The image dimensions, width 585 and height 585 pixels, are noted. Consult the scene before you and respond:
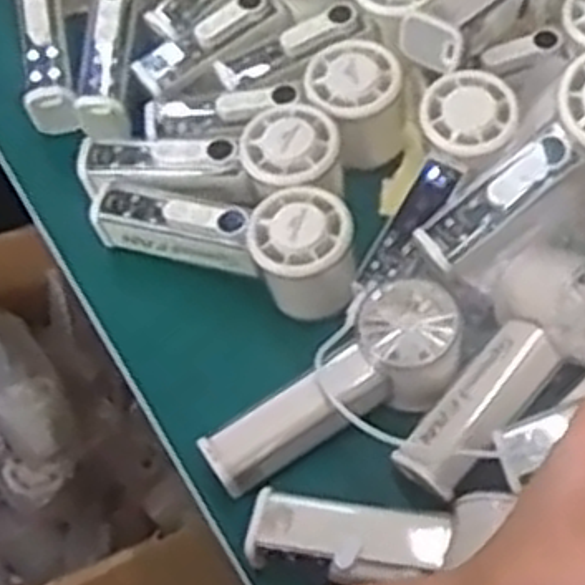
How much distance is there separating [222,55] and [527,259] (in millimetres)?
242

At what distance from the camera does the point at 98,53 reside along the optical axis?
711mm

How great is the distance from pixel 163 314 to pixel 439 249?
20.7 cm

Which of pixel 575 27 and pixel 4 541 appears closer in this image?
pixel 575 27

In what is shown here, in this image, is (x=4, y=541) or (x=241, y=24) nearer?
(x=241, y=24)

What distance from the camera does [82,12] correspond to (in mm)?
744

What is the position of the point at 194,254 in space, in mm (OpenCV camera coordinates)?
(-56, -21, 654)

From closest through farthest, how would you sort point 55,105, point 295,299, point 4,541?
point 295,299 < point 55,105 < point 4,541

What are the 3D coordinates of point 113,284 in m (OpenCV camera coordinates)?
(-0.111, -0.004, 0.703)

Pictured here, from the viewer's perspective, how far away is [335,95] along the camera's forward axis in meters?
0.663

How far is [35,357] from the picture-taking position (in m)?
1.123

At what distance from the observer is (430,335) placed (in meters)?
0.572

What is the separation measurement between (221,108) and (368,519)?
0.268 metres

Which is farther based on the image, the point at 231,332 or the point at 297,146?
the point at 231,332

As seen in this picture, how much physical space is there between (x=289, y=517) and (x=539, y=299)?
0.175m

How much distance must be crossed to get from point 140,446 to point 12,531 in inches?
5.81

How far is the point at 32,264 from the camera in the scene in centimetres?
109.0

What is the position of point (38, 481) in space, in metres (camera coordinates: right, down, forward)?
(-0.239, 0.180, 1.057)

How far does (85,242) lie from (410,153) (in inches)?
8.21

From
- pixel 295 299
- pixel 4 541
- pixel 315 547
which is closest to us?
pixel 315 547

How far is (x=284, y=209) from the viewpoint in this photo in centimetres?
60.9

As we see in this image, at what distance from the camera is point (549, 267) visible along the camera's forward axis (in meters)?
0.581

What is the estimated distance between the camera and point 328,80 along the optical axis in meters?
0.667
